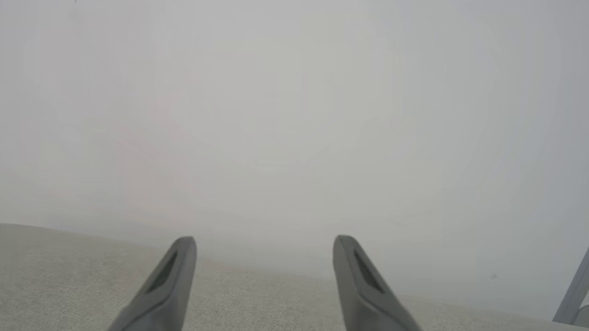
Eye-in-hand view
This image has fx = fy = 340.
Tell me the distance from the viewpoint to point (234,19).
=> ~472 mm
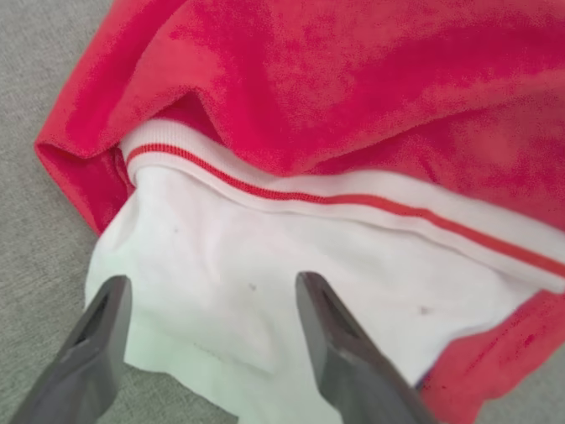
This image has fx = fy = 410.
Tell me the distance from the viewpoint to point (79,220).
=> ~146 mm
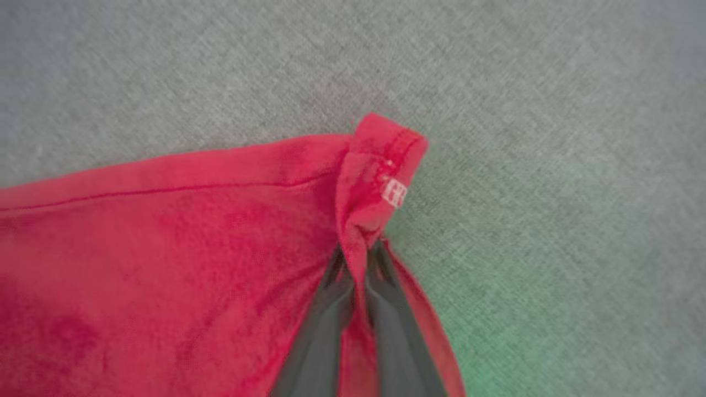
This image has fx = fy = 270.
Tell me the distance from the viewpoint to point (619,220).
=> ~93 mm
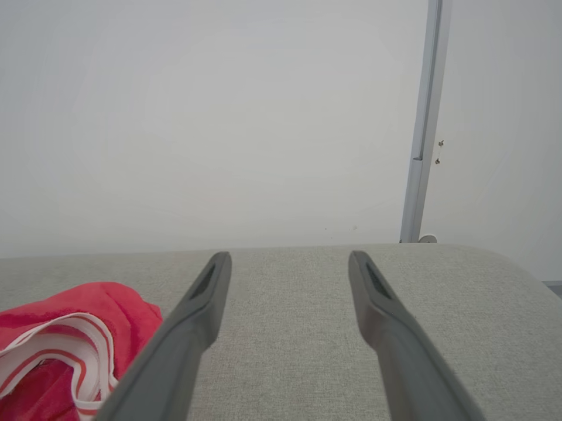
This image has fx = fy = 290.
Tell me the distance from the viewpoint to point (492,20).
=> ~521 mm
